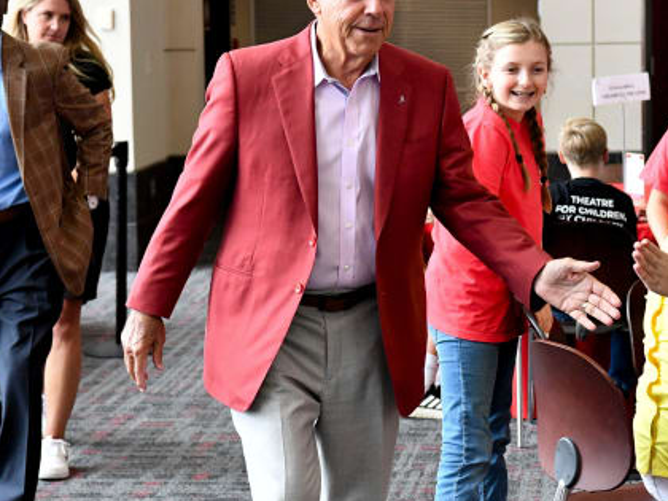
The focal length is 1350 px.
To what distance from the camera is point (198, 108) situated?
32.8ft

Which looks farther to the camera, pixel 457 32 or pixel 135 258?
pixel 457 32

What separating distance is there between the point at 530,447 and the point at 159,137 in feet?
17.2

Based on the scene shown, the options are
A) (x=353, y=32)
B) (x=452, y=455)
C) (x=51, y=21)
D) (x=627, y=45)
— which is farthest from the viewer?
(x=627, y=45)

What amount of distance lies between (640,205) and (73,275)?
2924mm

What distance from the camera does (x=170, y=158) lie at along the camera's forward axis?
392 inches

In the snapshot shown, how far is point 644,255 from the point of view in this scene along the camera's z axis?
80.7 inches

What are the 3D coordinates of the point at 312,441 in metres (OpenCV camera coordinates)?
(-0.04, 0.37, 2.65)

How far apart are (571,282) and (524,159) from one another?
1.03 meters

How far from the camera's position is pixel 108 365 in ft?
21.8

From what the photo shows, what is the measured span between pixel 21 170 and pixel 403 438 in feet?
6.74

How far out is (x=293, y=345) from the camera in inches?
103

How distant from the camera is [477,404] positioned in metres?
3.29

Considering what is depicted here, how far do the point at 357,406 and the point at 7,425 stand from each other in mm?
1498

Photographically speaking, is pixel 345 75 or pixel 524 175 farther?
pixel 524 175

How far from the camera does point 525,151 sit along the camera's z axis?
3488mm

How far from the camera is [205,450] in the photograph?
5.14 m

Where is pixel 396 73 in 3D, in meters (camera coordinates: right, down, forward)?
(0.12, -0.35, 2.66)

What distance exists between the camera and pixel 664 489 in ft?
9.05

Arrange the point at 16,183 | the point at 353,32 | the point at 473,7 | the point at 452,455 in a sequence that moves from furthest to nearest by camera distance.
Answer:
the point at 473,7
the point at 16,183
the point at 452,455
the point at 353,32

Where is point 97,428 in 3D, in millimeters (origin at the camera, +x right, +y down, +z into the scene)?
(-944, 713, 5472)

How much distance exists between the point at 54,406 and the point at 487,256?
2565mm

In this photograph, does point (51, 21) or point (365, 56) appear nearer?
point (365, 56)
